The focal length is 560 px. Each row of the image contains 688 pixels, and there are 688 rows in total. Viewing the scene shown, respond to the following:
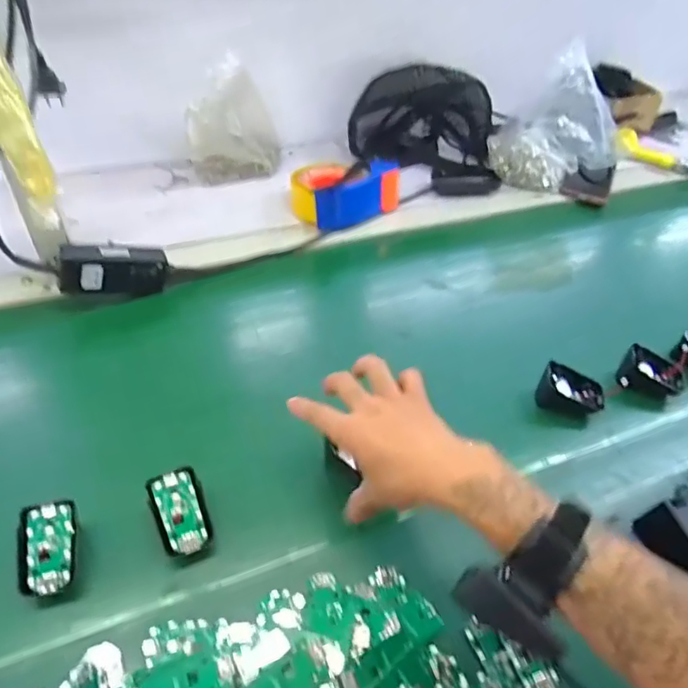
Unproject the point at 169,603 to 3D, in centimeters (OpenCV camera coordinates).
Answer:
(-13.6, 20.2, 43.4)

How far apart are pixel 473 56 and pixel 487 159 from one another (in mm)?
815

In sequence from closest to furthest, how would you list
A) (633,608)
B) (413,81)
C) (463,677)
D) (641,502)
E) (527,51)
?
(633,608)
(463,677)
(641,502)
(413,81)
(527,51)

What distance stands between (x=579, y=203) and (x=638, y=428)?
0.469 m

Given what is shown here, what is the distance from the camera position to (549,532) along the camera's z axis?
0.351 metres

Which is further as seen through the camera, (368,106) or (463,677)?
(368,106)

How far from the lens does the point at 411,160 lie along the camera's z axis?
3.060 feet

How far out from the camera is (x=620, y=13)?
1307mm

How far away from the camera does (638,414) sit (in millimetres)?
608

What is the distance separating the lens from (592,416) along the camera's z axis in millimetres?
609

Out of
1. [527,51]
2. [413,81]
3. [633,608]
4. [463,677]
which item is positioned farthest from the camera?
[527,51]

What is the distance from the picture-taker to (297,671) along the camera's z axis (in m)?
0.382

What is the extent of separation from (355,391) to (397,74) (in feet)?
2.045

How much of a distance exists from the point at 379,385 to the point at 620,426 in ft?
0.973

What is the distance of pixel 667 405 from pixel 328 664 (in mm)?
497

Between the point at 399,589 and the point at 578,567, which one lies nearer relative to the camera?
the point at 578,567

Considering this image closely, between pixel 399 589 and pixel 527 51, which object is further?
pixel 527 51

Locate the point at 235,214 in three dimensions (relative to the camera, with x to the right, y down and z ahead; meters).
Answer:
(-0.165, -0.196, 0.846)

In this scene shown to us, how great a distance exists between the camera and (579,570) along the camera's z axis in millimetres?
343

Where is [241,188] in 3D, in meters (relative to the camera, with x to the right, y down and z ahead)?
(-0.156, -0.237, 0.851)

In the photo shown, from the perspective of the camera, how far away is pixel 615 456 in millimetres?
572

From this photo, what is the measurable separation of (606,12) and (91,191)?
49.67 inches

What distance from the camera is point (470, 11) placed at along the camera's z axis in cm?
150.7
